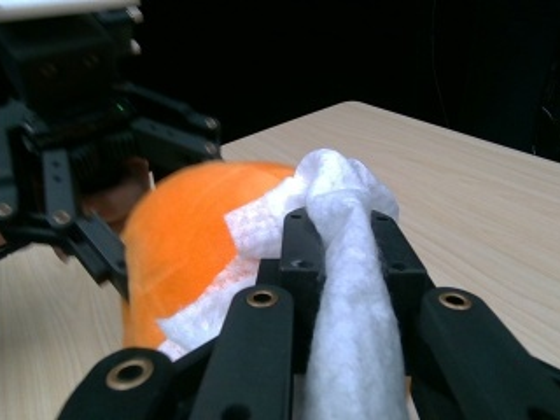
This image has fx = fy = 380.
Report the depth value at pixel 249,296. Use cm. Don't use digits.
Seven centimetres.
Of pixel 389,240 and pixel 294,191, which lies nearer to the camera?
Pixel 389,240.
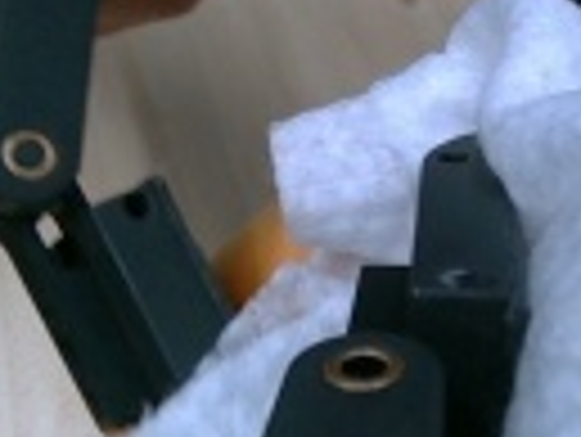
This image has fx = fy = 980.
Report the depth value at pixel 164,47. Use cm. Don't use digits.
Twenty-eight centimetres.
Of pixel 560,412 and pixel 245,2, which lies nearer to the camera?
Pixel 560,412.
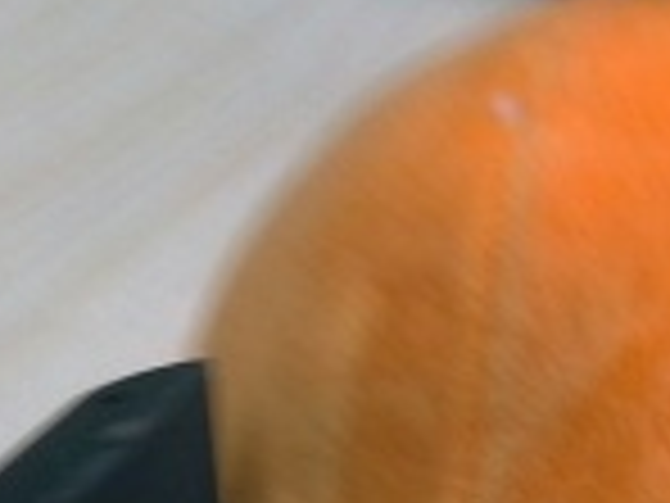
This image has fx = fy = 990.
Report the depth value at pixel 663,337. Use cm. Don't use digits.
Nine centimetres.
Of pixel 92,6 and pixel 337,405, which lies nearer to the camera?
Pixel 337,405.
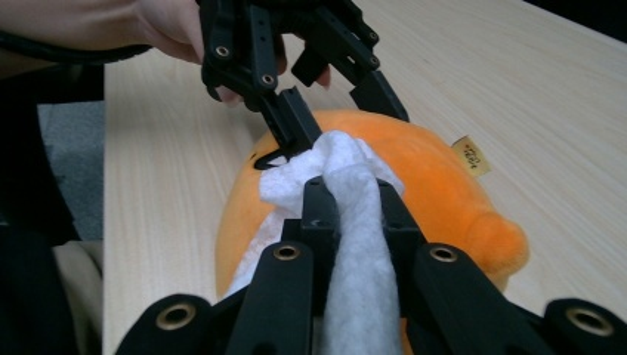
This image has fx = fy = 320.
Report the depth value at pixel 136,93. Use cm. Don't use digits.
Thirty-three centimetres.
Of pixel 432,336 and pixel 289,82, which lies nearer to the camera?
Pixel 432,336.
